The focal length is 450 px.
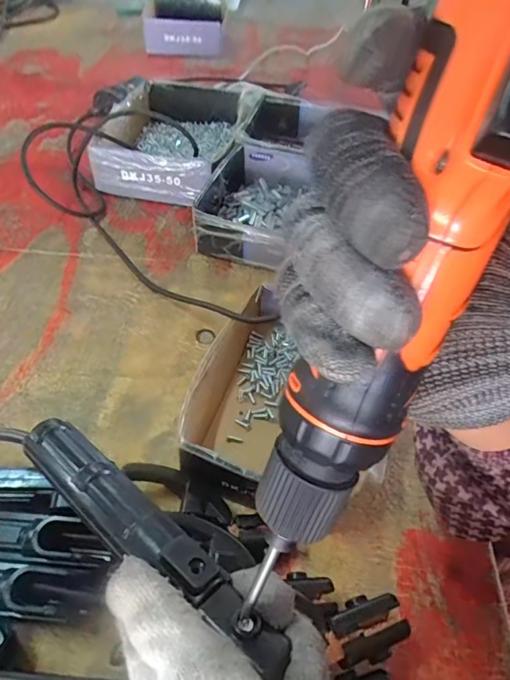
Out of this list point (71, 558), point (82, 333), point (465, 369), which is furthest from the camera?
point (82, 333)

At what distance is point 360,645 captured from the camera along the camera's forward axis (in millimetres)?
243

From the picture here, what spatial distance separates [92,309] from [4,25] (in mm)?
1180

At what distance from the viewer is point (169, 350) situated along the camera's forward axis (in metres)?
0.451

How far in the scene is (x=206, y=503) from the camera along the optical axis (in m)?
0.322

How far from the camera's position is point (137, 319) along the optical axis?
47.8 cm

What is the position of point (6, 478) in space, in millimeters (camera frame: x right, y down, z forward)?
(-178, 99, 321)

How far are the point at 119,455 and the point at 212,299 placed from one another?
0.657ft

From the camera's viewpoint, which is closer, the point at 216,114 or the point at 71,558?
the point at 71,558

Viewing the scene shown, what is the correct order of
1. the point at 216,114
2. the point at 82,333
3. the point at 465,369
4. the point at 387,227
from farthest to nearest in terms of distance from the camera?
the point at 216,114, the point at 82,333, the point at 465,369, the point at 387,227

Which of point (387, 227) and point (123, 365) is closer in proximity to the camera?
point (387, 227)

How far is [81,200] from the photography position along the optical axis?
24.61 inches

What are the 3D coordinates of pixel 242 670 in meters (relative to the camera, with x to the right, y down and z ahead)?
(-0.005, 0.127, 0.172)

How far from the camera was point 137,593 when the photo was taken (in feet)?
0.655

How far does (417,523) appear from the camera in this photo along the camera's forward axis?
34.4 cm

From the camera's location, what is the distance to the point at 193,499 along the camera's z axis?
0.321m

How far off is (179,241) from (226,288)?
4.47 inches

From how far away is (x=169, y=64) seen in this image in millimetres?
1130

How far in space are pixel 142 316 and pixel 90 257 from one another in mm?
127

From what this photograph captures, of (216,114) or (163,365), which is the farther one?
(216,114)

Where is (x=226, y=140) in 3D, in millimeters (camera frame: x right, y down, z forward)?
(-48, -329, 742)

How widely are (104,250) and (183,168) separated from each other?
153mm

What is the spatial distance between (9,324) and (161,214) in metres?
0.252
